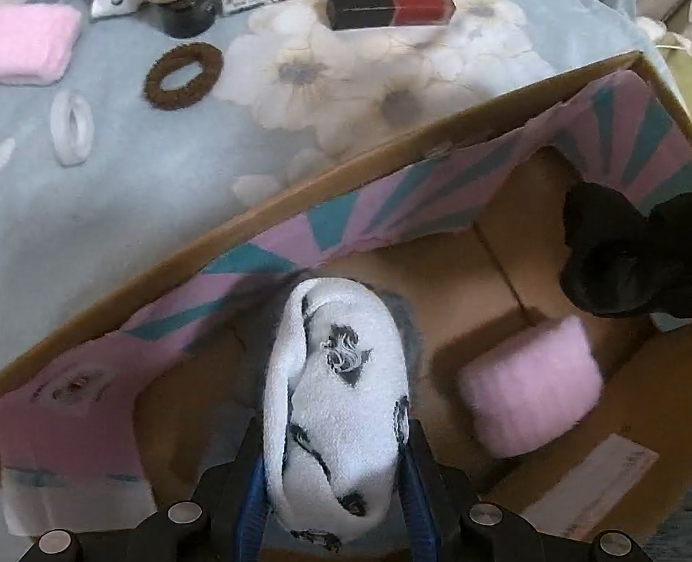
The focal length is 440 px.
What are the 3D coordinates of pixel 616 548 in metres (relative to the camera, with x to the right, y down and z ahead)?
(0.050, 0.046, 0.058)

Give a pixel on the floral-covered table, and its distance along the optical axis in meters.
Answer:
(0, 227), 0.218 meters

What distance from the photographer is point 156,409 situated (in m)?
0.209

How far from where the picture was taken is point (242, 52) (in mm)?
256

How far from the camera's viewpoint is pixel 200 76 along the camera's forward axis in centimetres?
24.5

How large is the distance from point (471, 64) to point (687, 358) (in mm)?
233

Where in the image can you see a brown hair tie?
(184, 76)

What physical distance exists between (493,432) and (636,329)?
0.441 feet

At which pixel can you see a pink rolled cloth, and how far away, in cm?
(533,384), 21.3 cm

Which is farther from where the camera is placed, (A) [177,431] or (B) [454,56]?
(B) [454,56]

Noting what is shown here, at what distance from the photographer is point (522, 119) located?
17.6 centimetres

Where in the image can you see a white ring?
[71,126]

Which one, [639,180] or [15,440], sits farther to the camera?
[639,180]

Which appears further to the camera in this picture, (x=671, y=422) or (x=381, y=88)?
(x=381, y=88)

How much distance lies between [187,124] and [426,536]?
0.247 metres

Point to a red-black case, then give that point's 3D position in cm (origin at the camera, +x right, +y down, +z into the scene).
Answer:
(393,8), at (3.3, -18.7, 25.9)

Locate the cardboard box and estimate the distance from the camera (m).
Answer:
(222, 248), 0.141 m

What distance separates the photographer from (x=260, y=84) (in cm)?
25.3

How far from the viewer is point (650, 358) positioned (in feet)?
0.745

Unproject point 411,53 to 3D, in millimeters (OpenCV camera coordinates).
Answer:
(44, -156, 270)

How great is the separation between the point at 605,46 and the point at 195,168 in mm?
345

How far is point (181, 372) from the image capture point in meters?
0.214

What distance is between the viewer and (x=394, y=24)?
0.270m
